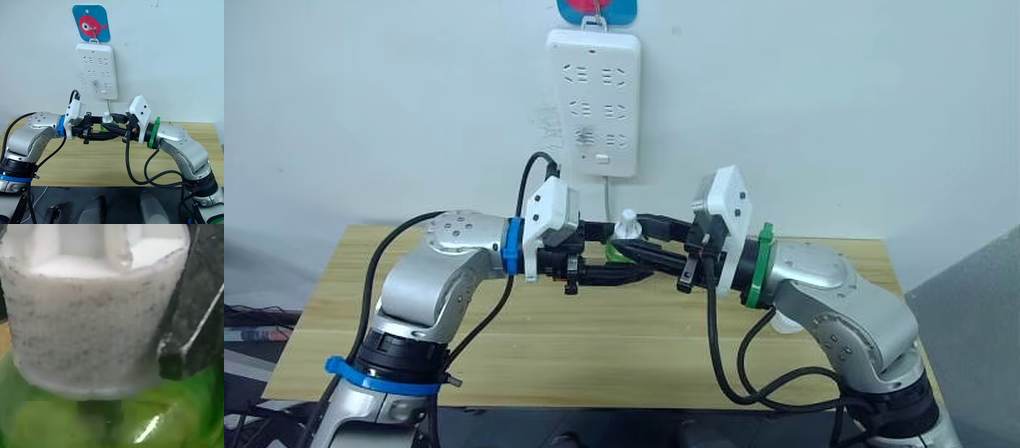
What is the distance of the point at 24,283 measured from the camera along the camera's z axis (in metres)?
0.056

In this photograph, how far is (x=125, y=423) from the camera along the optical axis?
63 mm

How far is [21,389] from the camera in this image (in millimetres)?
67

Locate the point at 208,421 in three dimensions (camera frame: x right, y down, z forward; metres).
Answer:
(0.014, 0.013, 0.069)

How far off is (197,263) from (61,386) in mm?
25

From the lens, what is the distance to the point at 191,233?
0.217 ft

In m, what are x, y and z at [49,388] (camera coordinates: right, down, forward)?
(-0.009, 0.007, 0.061)

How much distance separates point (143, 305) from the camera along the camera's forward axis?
2.21 inches

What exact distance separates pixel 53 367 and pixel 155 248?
2.0 centimetres

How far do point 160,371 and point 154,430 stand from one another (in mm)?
10

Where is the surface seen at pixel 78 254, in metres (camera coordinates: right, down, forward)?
(-0.004, -0.010, 0.057)

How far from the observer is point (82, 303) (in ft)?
0.180

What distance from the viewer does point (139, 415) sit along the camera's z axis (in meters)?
0.064

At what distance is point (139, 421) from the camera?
0.064 metres

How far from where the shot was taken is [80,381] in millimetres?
59
